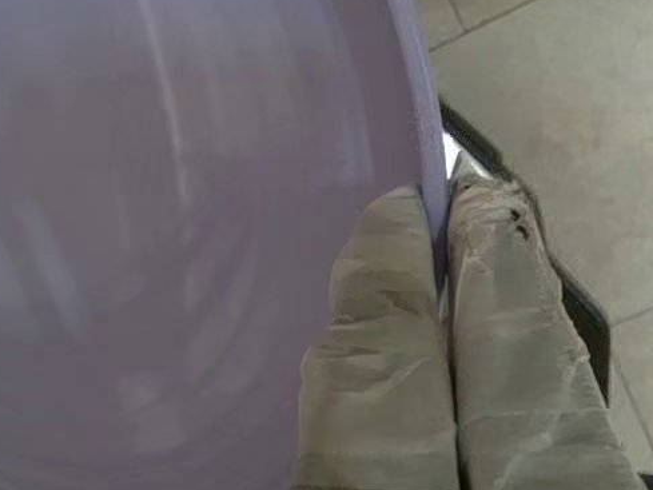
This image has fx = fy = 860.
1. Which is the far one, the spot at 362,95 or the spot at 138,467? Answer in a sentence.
I'd go with the spot at 138,467.
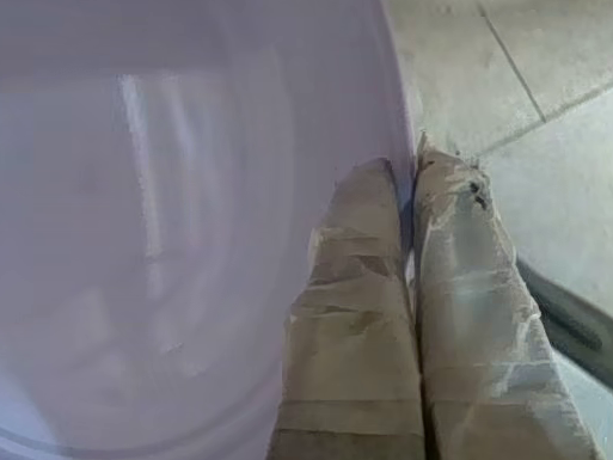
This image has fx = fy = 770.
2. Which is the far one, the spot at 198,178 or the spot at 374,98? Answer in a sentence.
I'd go with the spot at 198,178.
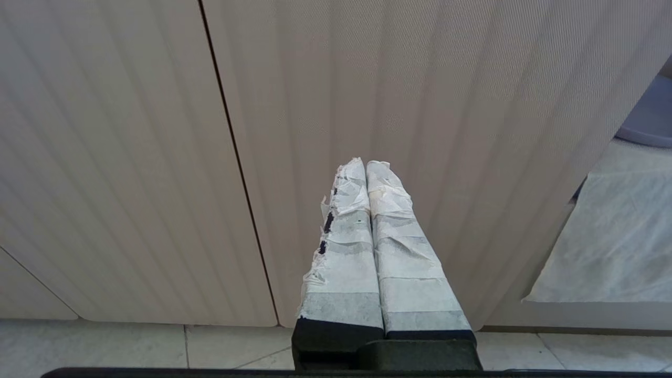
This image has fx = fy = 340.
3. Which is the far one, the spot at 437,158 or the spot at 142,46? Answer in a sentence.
I'd go with the spot at 437,158.
